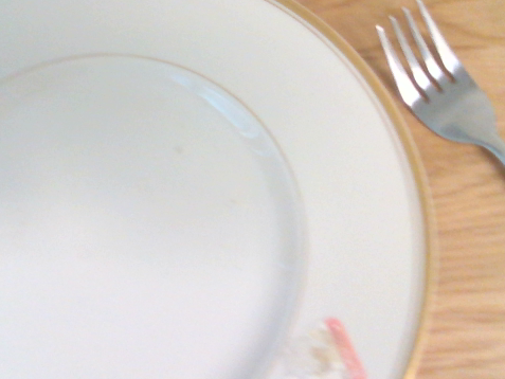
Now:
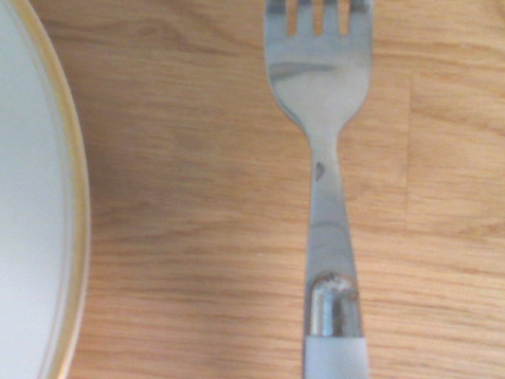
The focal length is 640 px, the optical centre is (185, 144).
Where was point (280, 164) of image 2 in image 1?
out of view
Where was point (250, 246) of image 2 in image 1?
out of view
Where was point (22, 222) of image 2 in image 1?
[379, 196]
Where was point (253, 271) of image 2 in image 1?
out of view
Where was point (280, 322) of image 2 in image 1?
out of view
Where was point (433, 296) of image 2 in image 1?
out of view
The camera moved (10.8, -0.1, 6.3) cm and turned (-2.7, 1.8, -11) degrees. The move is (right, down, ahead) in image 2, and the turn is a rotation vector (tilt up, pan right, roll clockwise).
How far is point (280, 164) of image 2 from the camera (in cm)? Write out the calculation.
Match in image 1: out of view, so can't triangulate
Depth ≈ 21.0 cm
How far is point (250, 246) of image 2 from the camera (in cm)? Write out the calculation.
Match in image 1: out of view, so can't triangulate
Depth ≈ 20.6 cm
